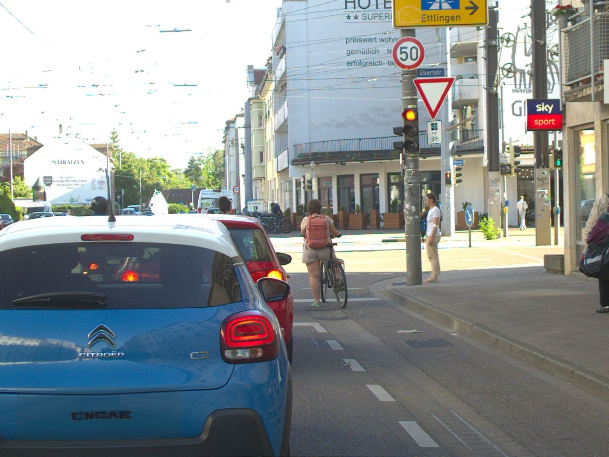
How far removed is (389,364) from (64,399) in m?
7.81

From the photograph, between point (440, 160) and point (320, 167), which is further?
point (320, 167)

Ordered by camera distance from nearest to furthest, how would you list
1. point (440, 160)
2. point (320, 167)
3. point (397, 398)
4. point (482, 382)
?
point (397, 398), point (482, 382), point (440, 160), point (320, 167)

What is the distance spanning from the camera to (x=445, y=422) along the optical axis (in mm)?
9519

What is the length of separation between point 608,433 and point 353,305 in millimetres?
11677

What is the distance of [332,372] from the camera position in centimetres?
1225

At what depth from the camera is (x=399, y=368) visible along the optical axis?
1274cm

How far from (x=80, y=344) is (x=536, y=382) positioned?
253 inches

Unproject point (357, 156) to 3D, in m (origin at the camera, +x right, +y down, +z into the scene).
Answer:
(2.80, -3.76, 68.41)

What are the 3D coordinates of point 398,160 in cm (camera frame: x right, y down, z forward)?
(510, -366, 7044)

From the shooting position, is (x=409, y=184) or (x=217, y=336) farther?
(x=409, y=184)

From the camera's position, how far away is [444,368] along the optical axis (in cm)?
1242

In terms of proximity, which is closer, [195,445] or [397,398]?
[195,445]

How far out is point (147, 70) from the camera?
39066mm

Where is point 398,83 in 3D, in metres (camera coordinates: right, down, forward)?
(5.36, -8.19, 74.14)

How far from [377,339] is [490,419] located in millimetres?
6163

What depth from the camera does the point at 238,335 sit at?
5833 millimetres

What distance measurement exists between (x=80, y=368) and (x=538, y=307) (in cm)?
1217

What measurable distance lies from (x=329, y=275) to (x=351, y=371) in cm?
800

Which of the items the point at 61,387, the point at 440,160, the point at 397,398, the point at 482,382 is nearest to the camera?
the point at 61,387

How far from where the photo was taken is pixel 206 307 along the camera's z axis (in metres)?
5.64

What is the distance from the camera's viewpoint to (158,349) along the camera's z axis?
5.61m

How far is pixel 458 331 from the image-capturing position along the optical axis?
626 inches
